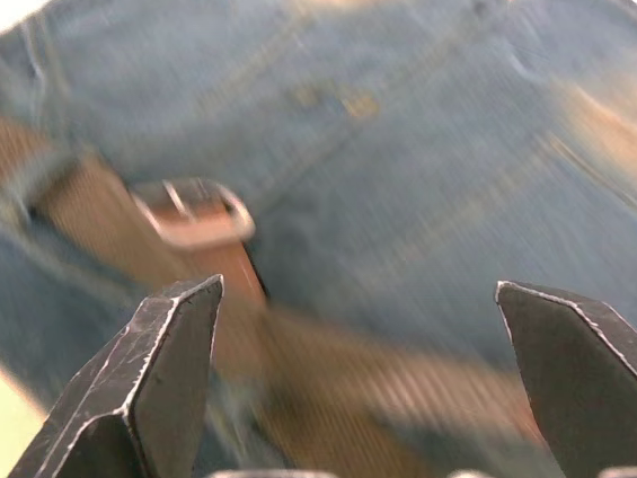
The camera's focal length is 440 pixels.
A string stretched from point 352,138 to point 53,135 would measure 0.155 m.
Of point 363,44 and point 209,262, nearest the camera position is point 209,262.
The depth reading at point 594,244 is 0.221 m.
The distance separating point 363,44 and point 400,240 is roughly 0.153 m.
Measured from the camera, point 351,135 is 0.250 m away.
